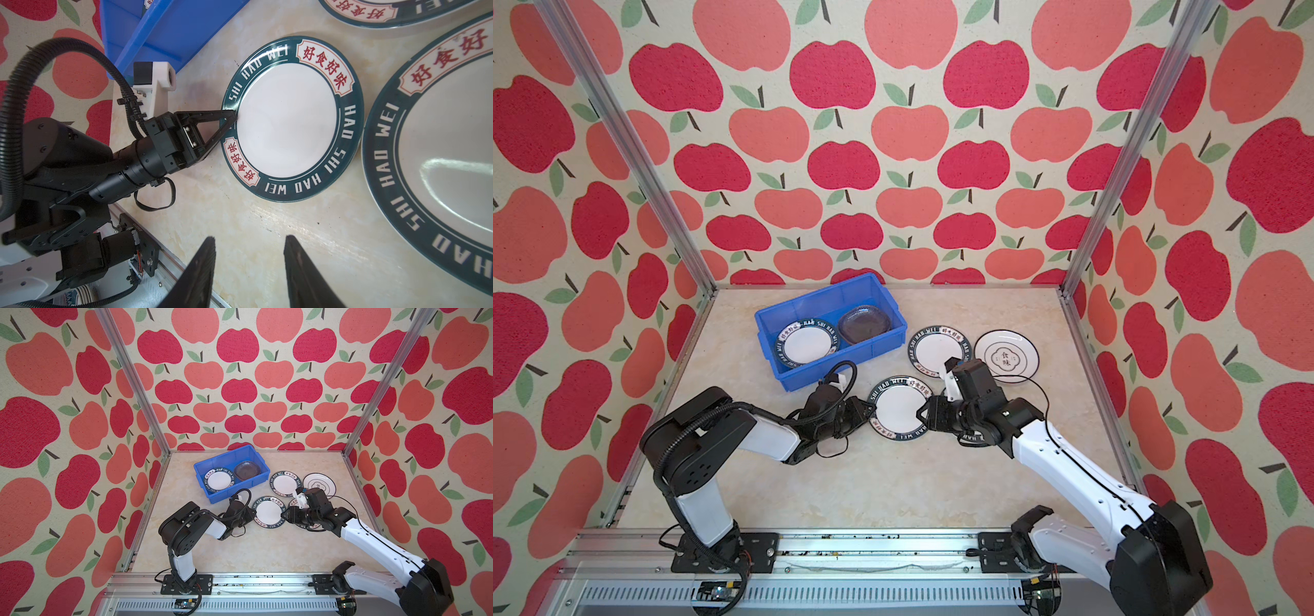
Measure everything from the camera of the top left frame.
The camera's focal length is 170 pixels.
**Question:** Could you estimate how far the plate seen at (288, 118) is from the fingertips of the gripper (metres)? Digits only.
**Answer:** 0.157

